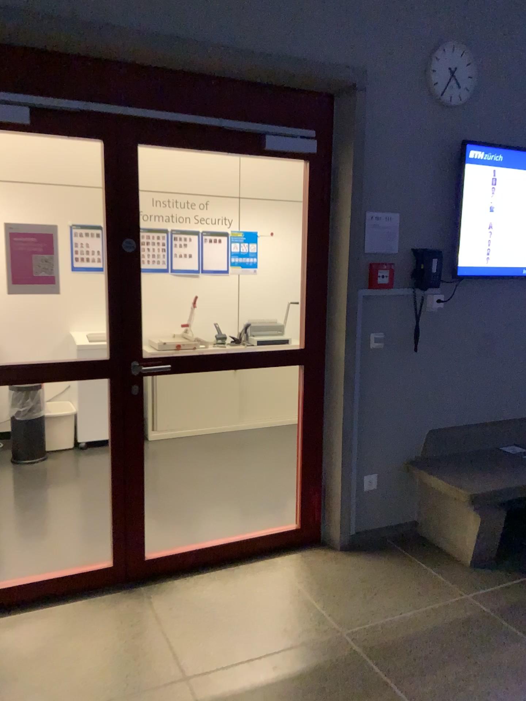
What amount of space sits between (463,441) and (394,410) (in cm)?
52

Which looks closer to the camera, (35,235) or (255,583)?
(35,235)

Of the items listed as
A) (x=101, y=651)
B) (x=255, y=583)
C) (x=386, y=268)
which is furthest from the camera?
(x=386, y=268)

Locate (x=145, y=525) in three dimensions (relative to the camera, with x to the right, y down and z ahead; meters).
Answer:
(-0.67, 1.05, 3.33)

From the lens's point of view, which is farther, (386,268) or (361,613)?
(386,268)

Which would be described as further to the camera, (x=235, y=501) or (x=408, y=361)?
(x=235, y=501)

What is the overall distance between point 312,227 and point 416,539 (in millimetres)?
1825

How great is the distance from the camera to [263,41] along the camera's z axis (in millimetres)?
2648

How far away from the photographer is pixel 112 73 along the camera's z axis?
8.15 feet

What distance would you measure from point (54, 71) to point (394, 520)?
2852 millimetres

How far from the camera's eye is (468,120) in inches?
126

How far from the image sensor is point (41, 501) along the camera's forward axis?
3738 millimetres

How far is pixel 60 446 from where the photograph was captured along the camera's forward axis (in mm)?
4719

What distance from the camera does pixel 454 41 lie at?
3.08 metres

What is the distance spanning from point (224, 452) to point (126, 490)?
79.4 inches

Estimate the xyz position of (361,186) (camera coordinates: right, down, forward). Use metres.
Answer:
(0.51, -0.80, 2.96)

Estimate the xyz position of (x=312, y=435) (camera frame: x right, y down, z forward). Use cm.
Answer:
(27, 50, 315)

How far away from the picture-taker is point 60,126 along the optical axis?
2.43 meters

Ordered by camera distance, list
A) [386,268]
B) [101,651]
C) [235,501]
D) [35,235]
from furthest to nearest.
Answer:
[235,501] → [386,268] → [35,235] → [101,651]

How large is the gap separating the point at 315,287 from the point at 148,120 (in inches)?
44.7

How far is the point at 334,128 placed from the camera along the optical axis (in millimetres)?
2916

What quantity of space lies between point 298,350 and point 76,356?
3.74ft

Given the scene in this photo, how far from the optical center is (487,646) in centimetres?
238
